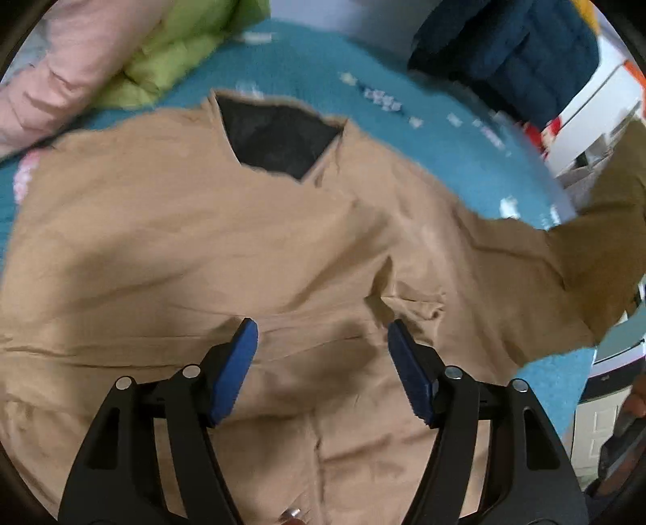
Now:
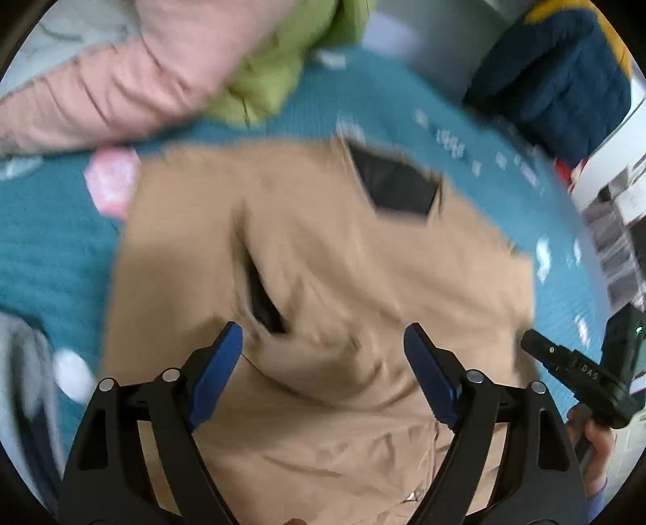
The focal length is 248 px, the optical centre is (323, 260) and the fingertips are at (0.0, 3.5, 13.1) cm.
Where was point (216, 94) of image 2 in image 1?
[97, 84]
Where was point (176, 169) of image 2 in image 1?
[61, 157]
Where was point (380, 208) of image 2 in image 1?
[251, 159]
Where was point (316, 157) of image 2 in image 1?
[182, 116]
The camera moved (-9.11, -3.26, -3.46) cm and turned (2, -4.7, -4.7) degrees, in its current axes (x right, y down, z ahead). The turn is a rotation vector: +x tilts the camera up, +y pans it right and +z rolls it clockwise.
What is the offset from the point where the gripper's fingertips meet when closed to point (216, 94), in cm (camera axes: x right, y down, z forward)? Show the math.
Same point in image 1: (97, 84)
Lens distortion: too large to triangulate
Depth by eye ≈ 15.7 cm
Right of the camera ≈ -8.9 cm
Down from the camera ≈ -13.8 cm
Offset = (right, down, depth) - fingertips = (-8.9, -13.8, 15.7) - (0.0, 3.5, 13.1) = (-8.9, -17.3, 2.6) cm
Would the fingertips close on that exact spot? no
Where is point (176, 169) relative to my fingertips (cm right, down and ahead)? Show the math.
Same point in image 1: (61, 157)
Lens distortion: too large to triangulate
Depth by eye ≈ 15.1 cm
Right of the camera ≈ -10.9 cm
Down from the camera ≈ -6.7 cm
Offset = (right, down, depth) - fingertips = (-10.9, -6.7, 15.1) - (0.0, 3.5, 13.1) = (-10.9, -10.2, 2.0) cm
Would the fingertips close on that exact spot? no
